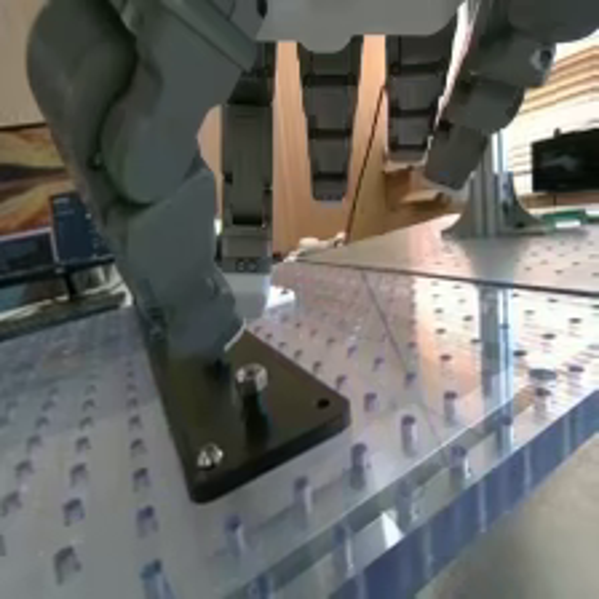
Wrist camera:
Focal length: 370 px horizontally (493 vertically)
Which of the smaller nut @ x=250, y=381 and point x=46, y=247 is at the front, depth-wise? the smaller nut @ x=250, y=381
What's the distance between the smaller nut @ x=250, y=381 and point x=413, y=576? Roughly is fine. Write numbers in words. eighty-two millimetres
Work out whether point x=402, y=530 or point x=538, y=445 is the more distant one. point x=538, y=445
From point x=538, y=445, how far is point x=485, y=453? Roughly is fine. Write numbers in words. twenty-one millimetres
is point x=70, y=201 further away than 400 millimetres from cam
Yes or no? yes
